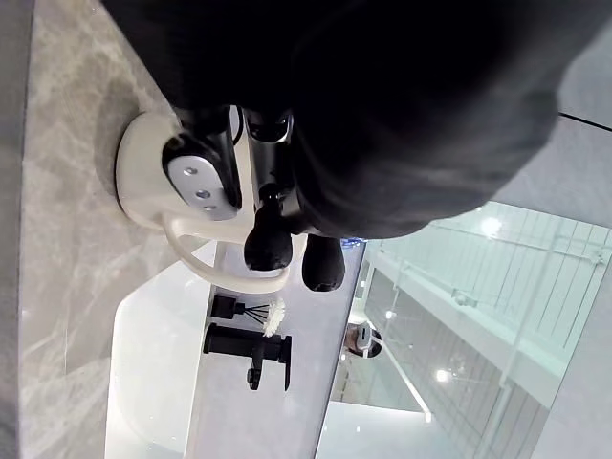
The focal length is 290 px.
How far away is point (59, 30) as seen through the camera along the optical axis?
0.109 meters

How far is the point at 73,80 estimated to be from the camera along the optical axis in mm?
122

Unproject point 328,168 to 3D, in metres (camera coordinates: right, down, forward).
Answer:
(0.003, -0.015, 0.061)

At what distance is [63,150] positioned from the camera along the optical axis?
0.127 metres

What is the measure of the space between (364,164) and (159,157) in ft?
0.530

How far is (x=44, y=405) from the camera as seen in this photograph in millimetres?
143

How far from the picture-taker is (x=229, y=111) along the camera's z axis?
0.088 meters

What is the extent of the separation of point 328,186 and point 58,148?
0.131 metres

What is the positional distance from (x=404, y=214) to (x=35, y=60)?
142mm

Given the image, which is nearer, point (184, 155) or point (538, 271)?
point (184, 155)

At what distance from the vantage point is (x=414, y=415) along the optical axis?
87.0cm

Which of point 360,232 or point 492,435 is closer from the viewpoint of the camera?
point 360,232

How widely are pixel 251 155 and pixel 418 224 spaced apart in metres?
0.067

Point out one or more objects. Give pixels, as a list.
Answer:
- mug [144,186]

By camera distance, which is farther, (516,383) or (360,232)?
(516,383)

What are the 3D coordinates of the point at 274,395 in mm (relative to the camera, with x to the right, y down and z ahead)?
(-94, 362, 676)

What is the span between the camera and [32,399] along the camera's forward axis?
13.4 cm

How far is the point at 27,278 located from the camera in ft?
0.394
